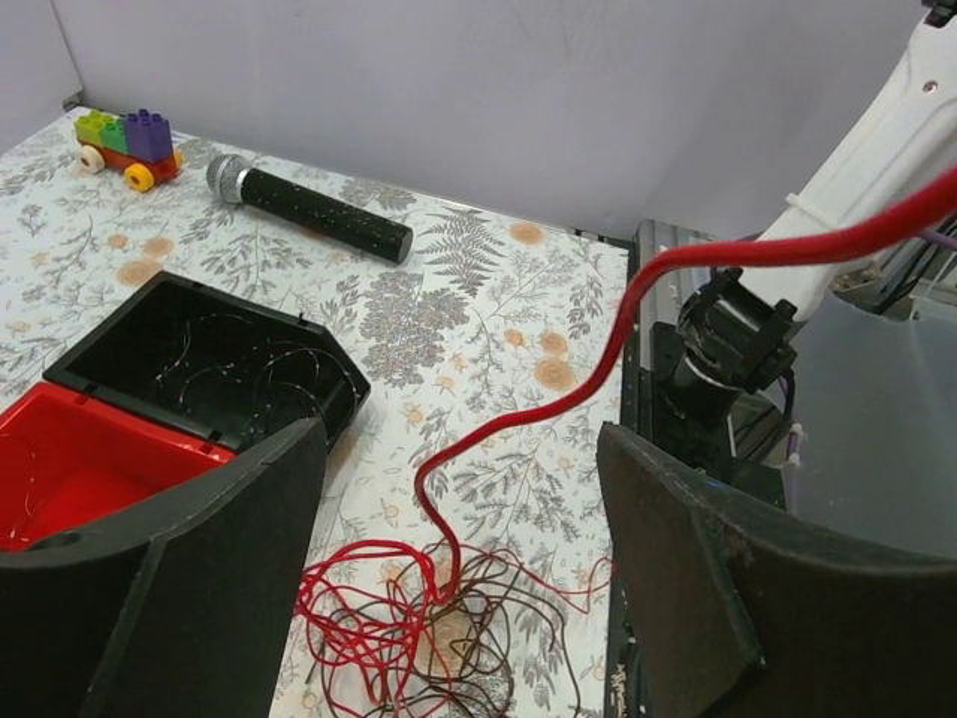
Which way should the wrist camera pan, right or left, to bring the toy to the middle of the image?
Left
If the arm reached for the image centre instead of the toy, which way would it be off from the toy, left or right?
Right
The microphone gets reached by a sideways scan starting at the image centre if the scan goes which way, right or left?
Left
